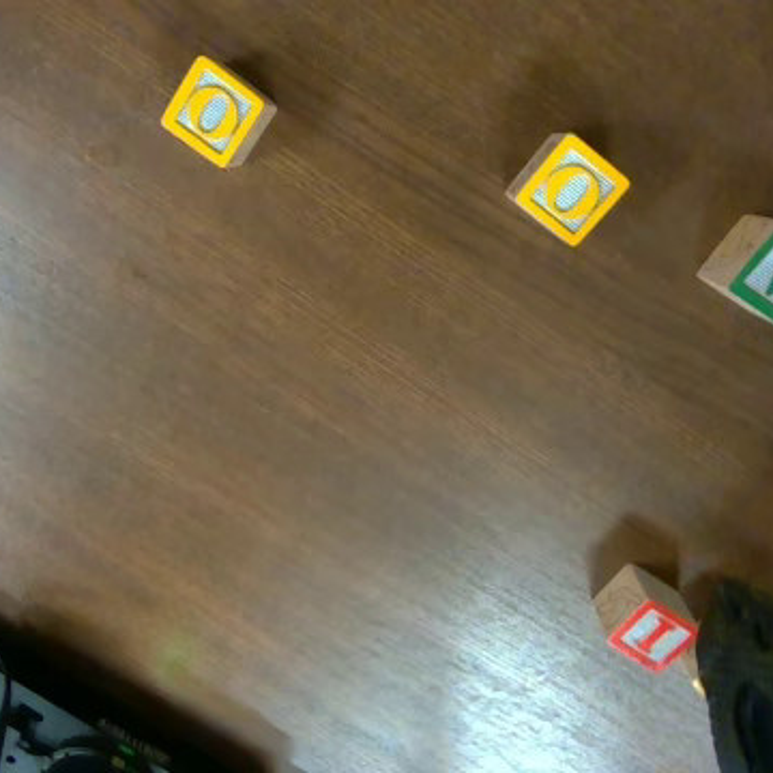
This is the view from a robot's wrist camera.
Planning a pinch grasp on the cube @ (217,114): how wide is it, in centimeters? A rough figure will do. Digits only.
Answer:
3
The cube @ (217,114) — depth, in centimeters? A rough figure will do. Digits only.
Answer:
26
